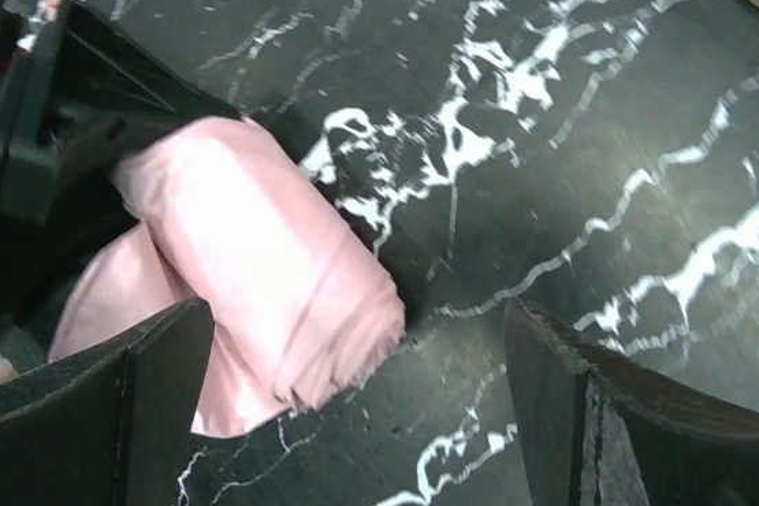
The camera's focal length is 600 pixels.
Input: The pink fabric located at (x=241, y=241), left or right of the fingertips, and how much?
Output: 4.3 centimeters left
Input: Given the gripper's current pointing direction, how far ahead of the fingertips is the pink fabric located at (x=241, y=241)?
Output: Approximately 5.3 centimeters
